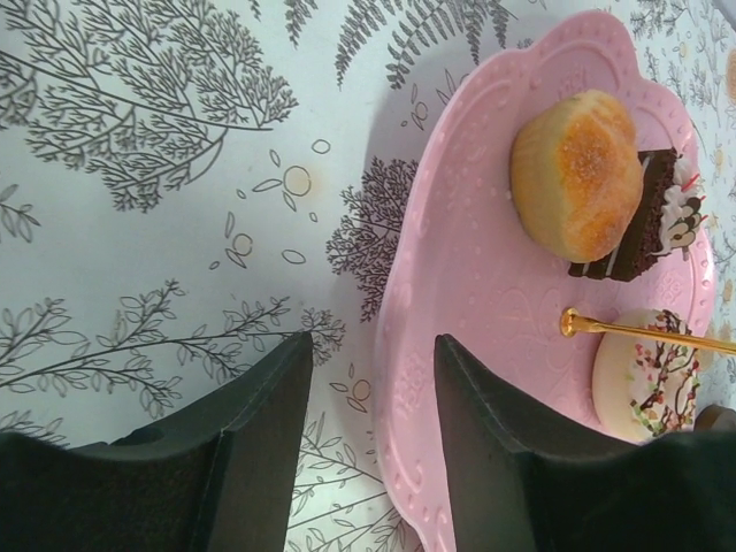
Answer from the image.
**Question:** Which way, and how far, should the hand shift sideways to be centered on the chocolate cake in cm?
**Answer:** Right 13.2 cm.

**Question:** Could you estimate how far the chocolate cake is from the camera in cm?
**Answer:** 22.2 cm.

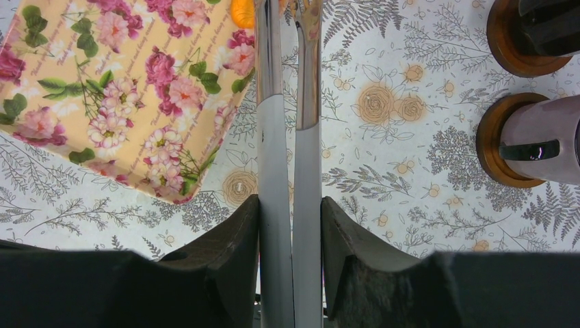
**Question:** Which way, and how far, should the hand shift sideways to be centered on the floral tray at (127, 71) in cm?
**Answer:** Left 16.3 cm.

**Question:** Could you estimate how far the floral tray is from the camera in cm?
**Answer:** 28.9 cm.

